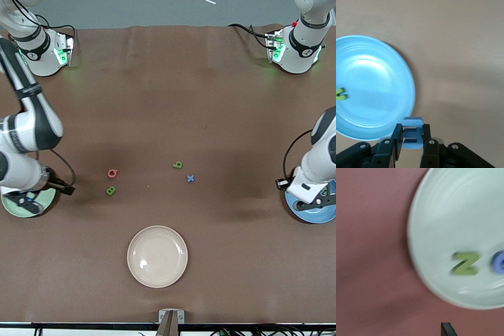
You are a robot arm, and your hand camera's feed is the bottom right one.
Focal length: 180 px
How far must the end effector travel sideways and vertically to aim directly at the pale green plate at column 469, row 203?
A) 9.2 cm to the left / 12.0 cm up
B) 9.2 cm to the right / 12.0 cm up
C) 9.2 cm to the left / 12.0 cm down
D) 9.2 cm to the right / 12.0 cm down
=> B) 9.2 cm to the right / 12.0 cm up
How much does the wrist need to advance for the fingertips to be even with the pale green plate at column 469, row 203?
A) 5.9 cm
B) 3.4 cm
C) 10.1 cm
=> A) 5.9 cm
